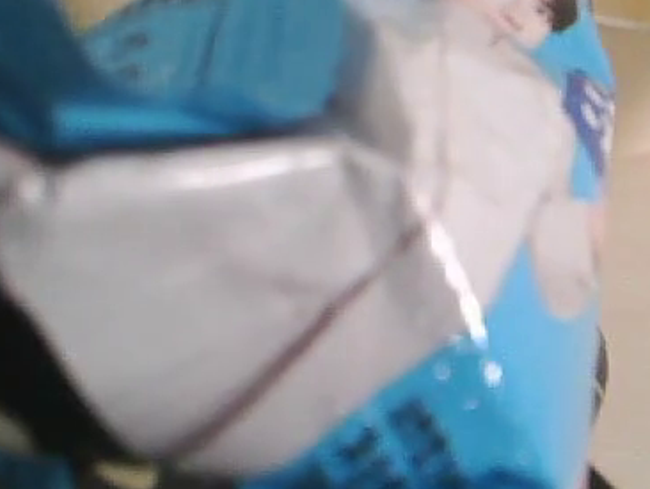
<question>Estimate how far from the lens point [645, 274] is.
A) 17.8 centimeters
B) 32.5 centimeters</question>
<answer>B</answer>
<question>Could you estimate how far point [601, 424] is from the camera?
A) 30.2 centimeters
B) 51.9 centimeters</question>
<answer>A</answer>
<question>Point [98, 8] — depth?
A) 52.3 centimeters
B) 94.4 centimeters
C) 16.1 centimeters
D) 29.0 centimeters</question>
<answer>D</answer>
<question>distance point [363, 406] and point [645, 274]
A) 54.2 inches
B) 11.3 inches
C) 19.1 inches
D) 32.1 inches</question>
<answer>B</answer>
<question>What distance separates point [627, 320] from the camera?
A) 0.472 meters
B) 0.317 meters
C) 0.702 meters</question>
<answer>B</answer>
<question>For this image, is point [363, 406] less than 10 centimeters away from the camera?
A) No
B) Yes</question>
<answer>B</answer>
